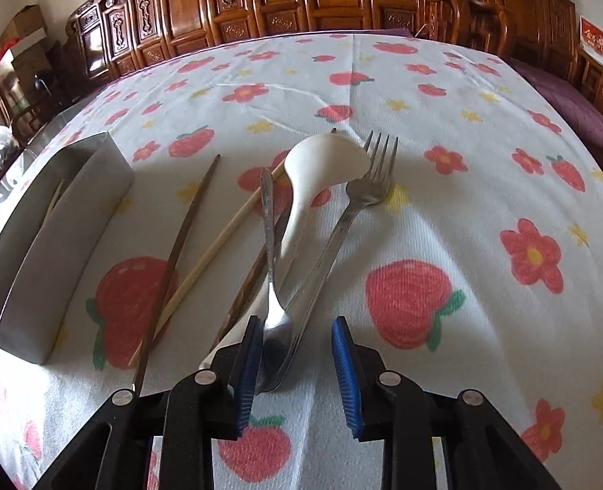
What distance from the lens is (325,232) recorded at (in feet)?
0.53

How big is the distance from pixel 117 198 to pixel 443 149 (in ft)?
0.93

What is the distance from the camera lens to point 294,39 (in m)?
0.45

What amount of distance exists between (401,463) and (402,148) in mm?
208

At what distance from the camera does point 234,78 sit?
34.3 cm

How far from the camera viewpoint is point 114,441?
4.6 cm

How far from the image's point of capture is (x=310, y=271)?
5.86 inches

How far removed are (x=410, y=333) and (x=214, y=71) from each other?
1.540ft

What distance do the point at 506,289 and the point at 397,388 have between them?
0.342 feet

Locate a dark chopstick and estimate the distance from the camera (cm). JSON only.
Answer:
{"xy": [178, 246], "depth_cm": 17.2}

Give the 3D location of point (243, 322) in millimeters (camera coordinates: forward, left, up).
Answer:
(134, 29, -39)

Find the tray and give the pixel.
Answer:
[51, 242]

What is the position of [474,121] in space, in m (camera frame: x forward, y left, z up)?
(0.221, -0.175, 0.127)

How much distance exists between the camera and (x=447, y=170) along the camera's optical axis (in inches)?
7.20

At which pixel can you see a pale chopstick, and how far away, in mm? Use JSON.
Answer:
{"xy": [218, 242], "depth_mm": 167}

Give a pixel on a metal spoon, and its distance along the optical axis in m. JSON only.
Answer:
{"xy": [270, 242], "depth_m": 0.159}

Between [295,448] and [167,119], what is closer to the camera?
[295,448]

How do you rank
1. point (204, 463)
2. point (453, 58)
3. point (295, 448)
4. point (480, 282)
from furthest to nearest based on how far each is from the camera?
point (453, 58) > point (480, 282) > point (295, 448) > point (204, 463)

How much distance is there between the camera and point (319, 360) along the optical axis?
4.77 inches

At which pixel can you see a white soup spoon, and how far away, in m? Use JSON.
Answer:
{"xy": [322, 165], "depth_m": 0.165}

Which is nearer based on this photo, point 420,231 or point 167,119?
point 420,231

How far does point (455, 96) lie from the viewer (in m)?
0.25

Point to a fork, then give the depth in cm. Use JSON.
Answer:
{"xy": [371, 170], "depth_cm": 18.4}
